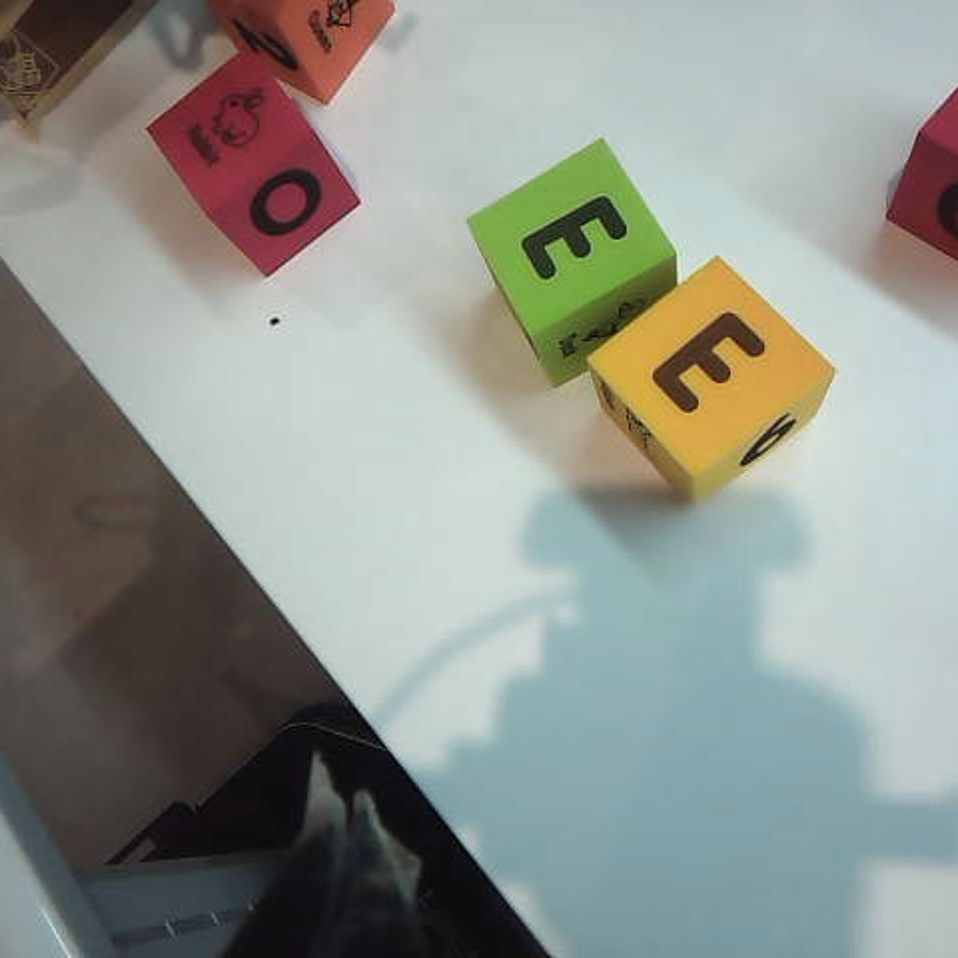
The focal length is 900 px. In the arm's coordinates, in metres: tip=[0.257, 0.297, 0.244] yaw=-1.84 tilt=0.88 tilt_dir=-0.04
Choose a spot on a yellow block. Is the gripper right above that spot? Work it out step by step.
Yellow block: at (709, 374)
Going straight down, the gripper lands at: (581, 781)
Offset right in the image ≈ 0.046 m
Offset up in the image ≈ 0.116 m
Image right, in the arm's axes = (cos(yaw), sin(yaw)) = (cos(-1.84), sin(-1.84)) = (-0.266, -0.964)
Image up, in the arm's axes = (-sin(yaw), cos(yaw)) = (0.964, -0.266)
Move = offset right * image right + offset up * image up = 0.046 * (-0.266, -0.964) + 0.116 * (0.964, -0.266) = (0.100, -0.075) m
New position = tip + move = (0.257, 0.297) + (0.100, -0.075) = (0.357, 0.222) m
Length of the move = sqrt(0.100^2 + (-0.075)^2) = 0.125 m
Lined up (within 0.02 m)? 0.125 >= 0.02, so no
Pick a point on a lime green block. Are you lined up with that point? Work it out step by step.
Lime green block: at (573, 256)
Going straight down, the gripper lands at: (581, 781)
Offset right in the image ≈ 0.008 m
Offset up in the image ≈ 0.160 m
Image right, in the arm's axes = (cos(yaw), sin(yaw)) = (cos(-1.84), sin(-1.84)) = (-0.266, -0.964)
Image up, in the arm's axes = (-sin(yaw), cos(yaw)) = (0.964, -0.266)
Move = offset right * image right + offset up * image up = 0.008 * (-0.266, -0.964) + 0.160 * (0.964, -0.266) = (0.152, -0.050) m
New position = tip + move = (0.257, 0.297) + (0.152, -0.050) = (0.409, 0.247) m
Length of the move = sqrt(0.152^2 + (-0.050)^2) = 0.160 m
Lined up (within 0.02 m)? 0.160 >= 0.02, so no
